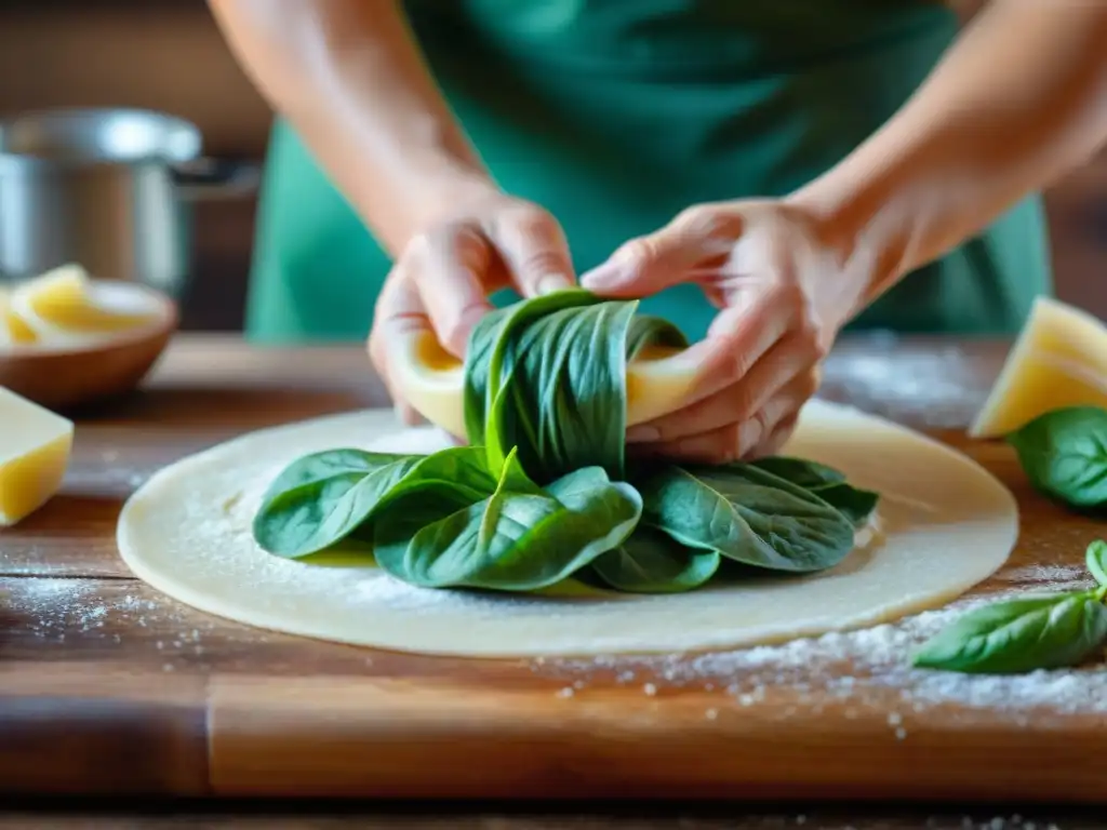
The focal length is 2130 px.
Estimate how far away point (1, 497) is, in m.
0.963
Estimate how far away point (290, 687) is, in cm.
79.9
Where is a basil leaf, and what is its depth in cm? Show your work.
Position in the image: (506, 533)
Opposite edges: (375, 550), (641, 510)
Size in the image = √((641 − 375)² + (550 − 510)²) = 269 px
Real size ≈ 11.0 cm
Distance from the camera = focal length × real size / size in the image = 2130 × 11.0 / 269 = 87.1 cm
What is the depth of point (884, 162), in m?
1.080
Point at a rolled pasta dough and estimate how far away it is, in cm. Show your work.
Position in the image: (390, 612)
Opposite edges: (125, 559), (1015, 539)
Size in the image = √((1015 − 125)² + (559 − 539)²) = 890 px
Real size ≈ 37.6 cm
Distance from the camera = focal length × real size / size in the image = 2130 × 37.6 / 890 = 90.0 cm
